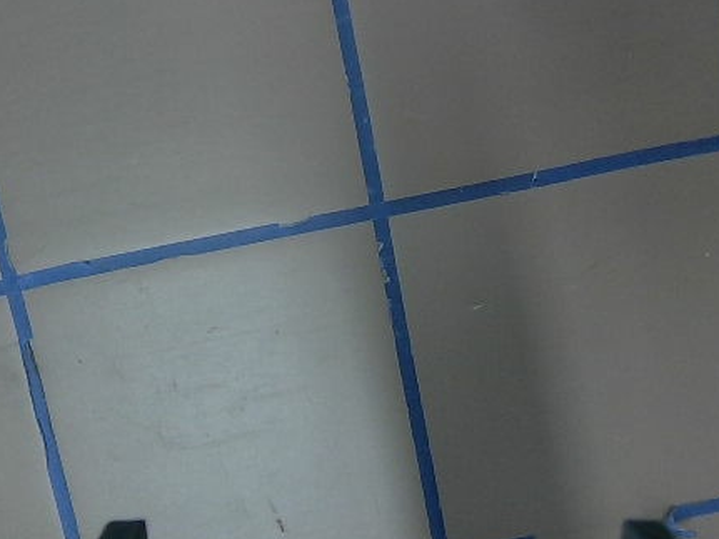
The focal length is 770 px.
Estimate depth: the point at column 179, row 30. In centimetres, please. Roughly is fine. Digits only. 47
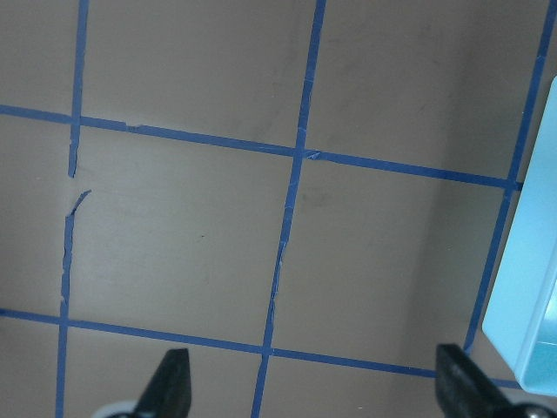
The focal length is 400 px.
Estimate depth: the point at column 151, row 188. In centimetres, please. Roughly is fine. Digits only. 46
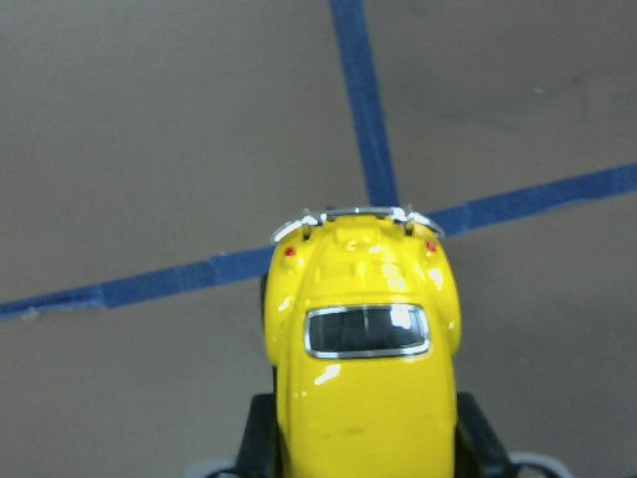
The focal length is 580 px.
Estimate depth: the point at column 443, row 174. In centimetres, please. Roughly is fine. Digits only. 19
